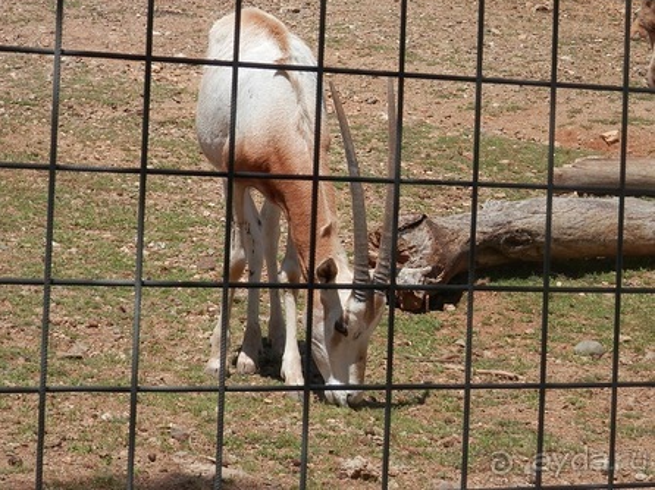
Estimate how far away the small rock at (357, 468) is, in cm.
1140.6
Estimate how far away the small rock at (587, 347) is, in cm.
1606.2
